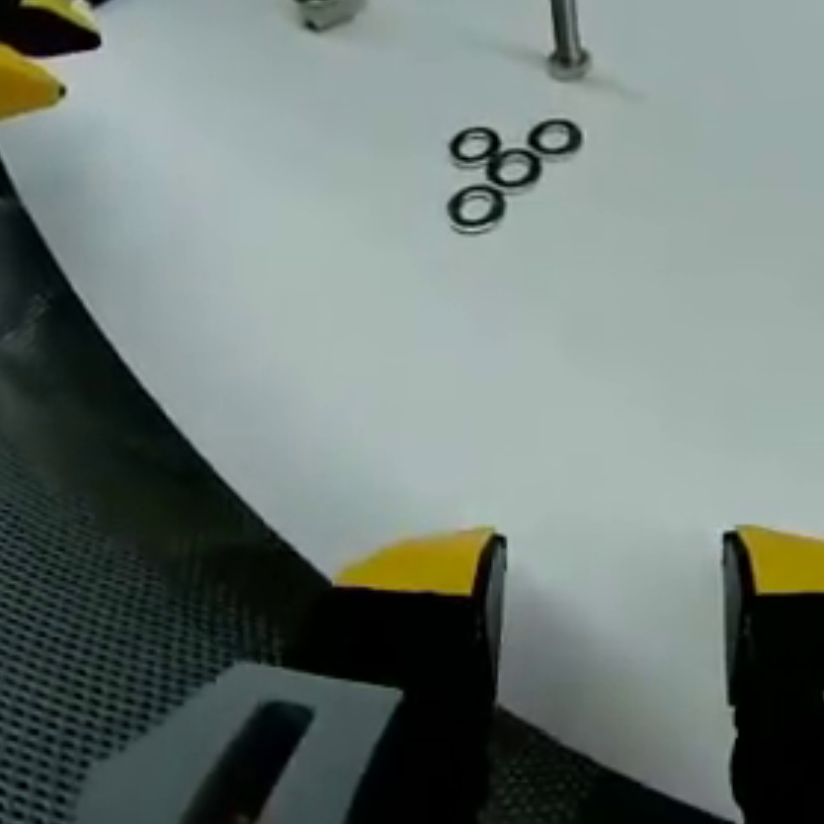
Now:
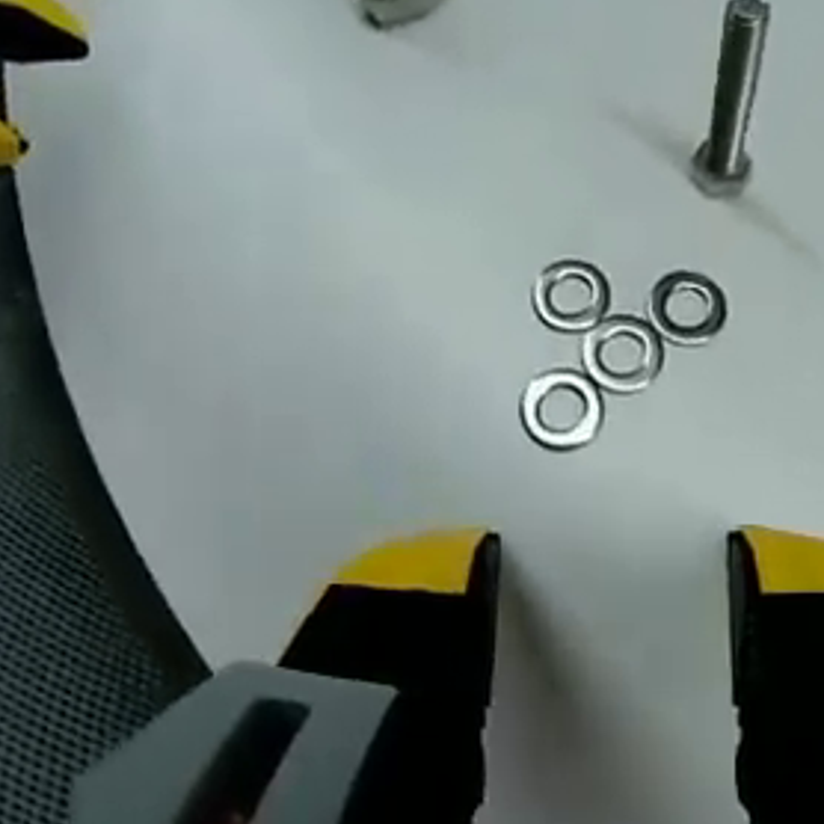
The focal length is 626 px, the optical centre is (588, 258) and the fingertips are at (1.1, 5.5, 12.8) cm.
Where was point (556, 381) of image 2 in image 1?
[468, 195]
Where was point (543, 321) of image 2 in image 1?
[456, 165]
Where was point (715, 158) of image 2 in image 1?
[564, 56]
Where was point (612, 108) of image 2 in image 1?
[492, 45]
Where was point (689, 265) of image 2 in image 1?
[553, 116]
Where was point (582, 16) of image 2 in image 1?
out of view
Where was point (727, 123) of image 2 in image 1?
[562, 20]
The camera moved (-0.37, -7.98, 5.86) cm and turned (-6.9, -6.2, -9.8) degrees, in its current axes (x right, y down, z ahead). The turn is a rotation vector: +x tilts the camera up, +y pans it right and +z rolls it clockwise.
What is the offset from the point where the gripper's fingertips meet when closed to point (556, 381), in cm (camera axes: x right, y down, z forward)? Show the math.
In image 1: (468, 195)
Lens distortion: small
Corrected for the turn = (468, 195) rotated by (6.9, 6.2, 9.8) degrees = (554, 105)
Shift in y = 105 − 381 = -276 px
Pixels from centre = 105 − 258 = -153 px
Depth = (focal length × move down − pixels from centre × move ahead) ÷ shift = (626 × (-7.98) − (-153) × 5.86) ÷ (-276) = (-4995.48 − (-896.58)) ÷ (-276) = -4098.9 ÷ (-276) = 14.9 cm
Right of the camera = (x − centre x) × depth ÷ focal length = (556 − 588) × 14.9 ÷ 626 = -0.8 cm
Down from the camera = (y − centre y) × depth ÷ focal length = (381 − 258) × 14.9 ÷ 626 = 2.9 cm
From the fingertips = (right, down, depth) − fingertips = (-0.8, 2.9, 14.9) − (1.1, 5.5, 12.8) = (-1.9, -2.6, 2.1) cm
Is that point where the fingertips would close? no
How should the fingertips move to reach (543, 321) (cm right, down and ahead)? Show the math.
In image 1: (456, 165)
Lens distortion: small
Corrected for the turn = (456, 165) rotated by (6.9, 6.2, 9.8) degrees = (547, 73)
Shift in y = 73 − 321 = -248 px
Pixels from centre = 73 − 258 = -185 px
Depth = (focal length × move down − pixels from centre × move ahead) ÷ shift = (626 × (-7.98) − (-185) × 5.86) ÷ (-248) = (-4995.48 − (-1084.1)) ÷ (-248) = -3911.38 ÷ (-248) = 15.8 cm
Right of the camera = (x − centre x) × depth ÷ focal length = (543 − 588) × 15.8 ÷ 626 = -1.1 cm
Down from the camera = (y − centre y) × depth ÷ focal length = (321 − 258) × 15.8 ÷ 626 = 1.6 cm
From the fingertips = (right, down, depth) − fingertips = (-1.1, 1.6, 15.8) − (1.1, 5.5, 12.8) = (-2.2, -3.9, 3.0) cm
Is that point where the fingertips would close? no
